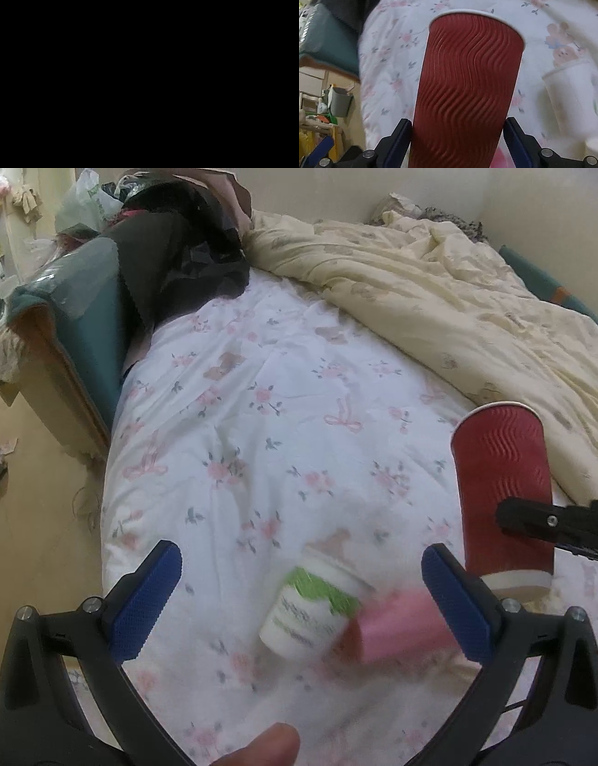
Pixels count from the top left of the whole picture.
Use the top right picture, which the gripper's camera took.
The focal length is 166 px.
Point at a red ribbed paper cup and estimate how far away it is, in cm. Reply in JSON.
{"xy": [467, 103], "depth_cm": 9.7}
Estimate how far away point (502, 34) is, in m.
0.102
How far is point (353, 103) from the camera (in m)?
1.286
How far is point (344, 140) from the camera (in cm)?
125.7
